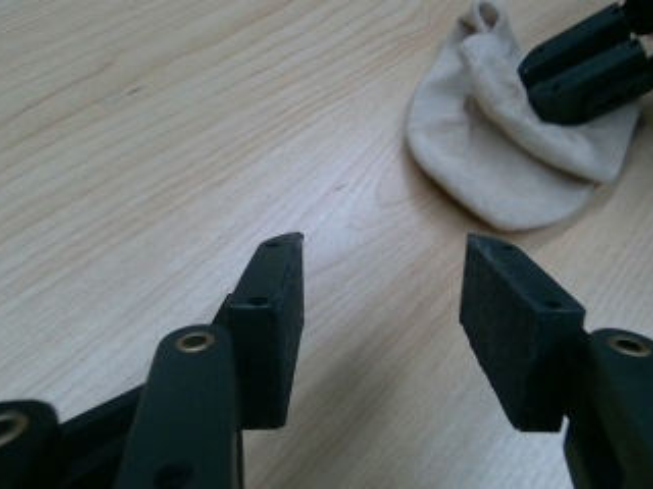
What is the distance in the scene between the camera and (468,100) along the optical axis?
183 millimetres

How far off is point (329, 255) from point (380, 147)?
0.053 meters

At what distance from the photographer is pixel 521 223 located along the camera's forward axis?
0.156 meters

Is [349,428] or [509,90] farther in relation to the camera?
[509,90]

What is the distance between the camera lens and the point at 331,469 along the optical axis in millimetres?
119

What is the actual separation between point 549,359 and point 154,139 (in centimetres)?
15.7

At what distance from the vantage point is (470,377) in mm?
133

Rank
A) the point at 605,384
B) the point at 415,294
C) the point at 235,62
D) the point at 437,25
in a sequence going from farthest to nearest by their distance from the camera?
the point at 437,25 → the point at 235,62 → the point at 415,294 → the point at 605,384

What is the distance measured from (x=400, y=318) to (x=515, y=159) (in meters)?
0.080

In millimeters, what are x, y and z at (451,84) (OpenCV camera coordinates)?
(53, -68, 186)

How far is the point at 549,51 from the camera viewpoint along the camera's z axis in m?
0.176

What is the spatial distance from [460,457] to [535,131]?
0.119 meters

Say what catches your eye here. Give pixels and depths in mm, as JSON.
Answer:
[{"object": "beige ankle sock", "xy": [509, 170], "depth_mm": 167}]

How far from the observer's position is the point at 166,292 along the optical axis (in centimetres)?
14.3

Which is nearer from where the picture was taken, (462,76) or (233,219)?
(233,219)

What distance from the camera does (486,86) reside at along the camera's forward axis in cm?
16.7

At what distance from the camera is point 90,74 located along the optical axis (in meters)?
0.189

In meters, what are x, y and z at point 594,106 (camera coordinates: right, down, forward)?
(0.103, -0.053, 0.165)
